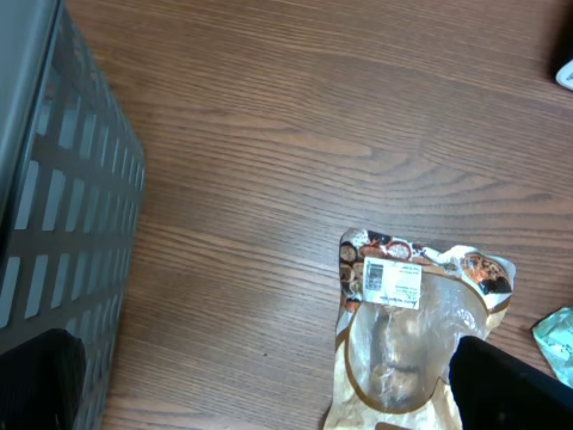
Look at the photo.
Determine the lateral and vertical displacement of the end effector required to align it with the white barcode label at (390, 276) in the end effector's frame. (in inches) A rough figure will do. 4 in to the right, 5 in down
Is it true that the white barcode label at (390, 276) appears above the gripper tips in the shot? yes
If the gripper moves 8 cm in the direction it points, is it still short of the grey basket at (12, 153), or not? no
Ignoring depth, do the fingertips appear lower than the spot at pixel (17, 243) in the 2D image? yes
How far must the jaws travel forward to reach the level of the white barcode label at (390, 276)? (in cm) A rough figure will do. 21 cm
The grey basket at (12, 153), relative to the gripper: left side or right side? left
